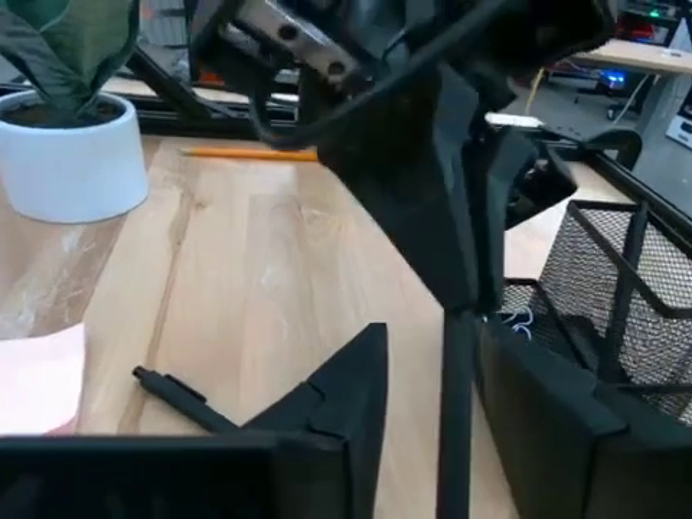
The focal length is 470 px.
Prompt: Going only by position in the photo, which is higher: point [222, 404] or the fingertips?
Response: the fingertips

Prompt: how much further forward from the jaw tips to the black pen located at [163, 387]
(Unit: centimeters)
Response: 10.6

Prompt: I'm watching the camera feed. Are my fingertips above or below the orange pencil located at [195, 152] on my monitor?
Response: below

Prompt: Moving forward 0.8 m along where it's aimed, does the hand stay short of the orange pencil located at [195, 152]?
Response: no

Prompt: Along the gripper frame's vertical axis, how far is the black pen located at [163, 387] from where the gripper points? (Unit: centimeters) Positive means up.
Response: -9.0

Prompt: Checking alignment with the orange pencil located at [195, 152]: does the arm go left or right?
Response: left

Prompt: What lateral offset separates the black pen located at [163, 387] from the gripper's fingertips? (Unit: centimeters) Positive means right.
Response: -12.7

